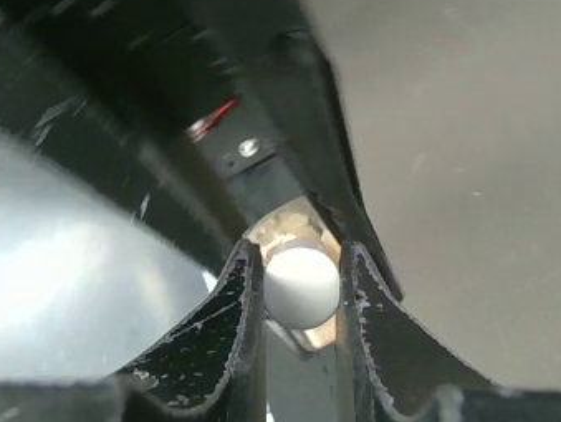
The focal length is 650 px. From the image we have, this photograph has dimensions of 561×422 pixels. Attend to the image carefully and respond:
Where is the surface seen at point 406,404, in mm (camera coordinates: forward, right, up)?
(67, 13, -20)

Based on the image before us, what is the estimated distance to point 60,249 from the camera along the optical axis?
0.624 meters

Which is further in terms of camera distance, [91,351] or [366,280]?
[91,351]

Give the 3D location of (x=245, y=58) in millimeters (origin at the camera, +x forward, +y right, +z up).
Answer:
(134, -7, 32)

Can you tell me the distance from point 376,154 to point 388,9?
0.125m

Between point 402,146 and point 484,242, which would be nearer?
point 484,242

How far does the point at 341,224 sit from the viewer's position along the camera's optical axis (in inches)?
6.34

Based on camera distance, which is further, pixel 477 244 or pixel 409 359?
pixel 477 244

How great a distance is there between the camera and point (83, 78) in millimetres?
150

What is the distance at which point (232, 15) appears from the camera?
12.5 cm

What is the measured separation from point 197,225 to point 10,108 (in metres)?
0.050

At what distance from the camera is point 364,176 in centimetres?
51.9

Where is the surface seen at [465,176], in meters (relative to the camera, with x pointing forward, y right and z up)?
(0.486, 0.141, 0.027)

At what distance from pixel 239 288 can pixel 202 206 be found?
5.5 cm

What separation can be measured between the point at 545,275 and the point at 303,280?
383 millimetres

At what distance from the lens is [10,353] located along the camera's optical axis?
2.069ft

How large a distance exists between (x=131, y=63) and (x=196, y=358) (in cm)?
9.0

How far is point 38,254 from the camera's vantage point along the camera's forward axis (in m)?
0.632

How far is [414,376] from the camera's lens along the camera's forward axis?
3.08 inches

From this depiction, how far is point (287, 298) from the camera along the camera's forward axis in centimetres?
12.2

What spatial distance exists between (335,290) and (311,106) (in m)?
0.044

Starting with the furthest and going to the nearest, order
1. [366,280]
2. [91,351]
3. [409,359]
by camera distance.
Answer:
[91,351], [366,280], [409,359]

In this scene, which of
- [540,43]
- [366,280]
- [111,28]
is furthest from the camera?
[540,43]
